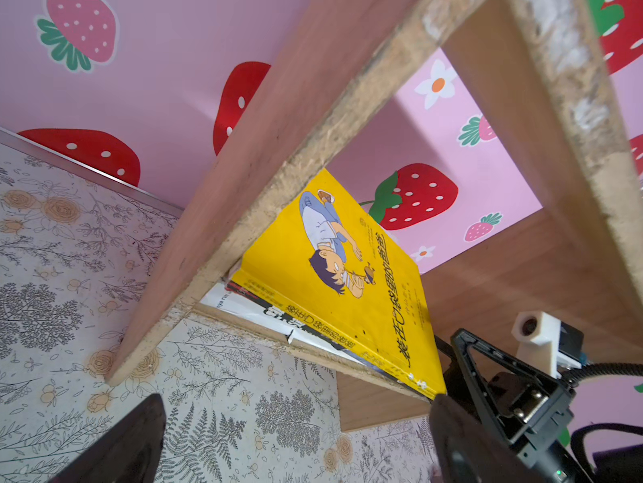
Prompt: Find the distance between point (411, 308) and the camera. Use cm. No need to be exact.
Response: The depth is 29 cm.

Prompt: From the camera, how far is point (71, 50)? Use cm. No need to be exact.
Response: Approximately 31 cm.

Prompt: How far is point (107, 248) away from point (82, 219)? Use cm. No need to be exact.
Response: ~5 cm

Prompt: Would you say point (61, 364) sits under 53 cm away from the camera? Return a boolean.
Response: True

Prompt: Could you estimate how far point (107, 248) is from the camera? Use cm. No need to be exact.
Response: Looks like 36 cm.

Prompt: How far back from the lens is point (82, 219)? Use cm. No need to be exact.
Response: Close to 35 cm.

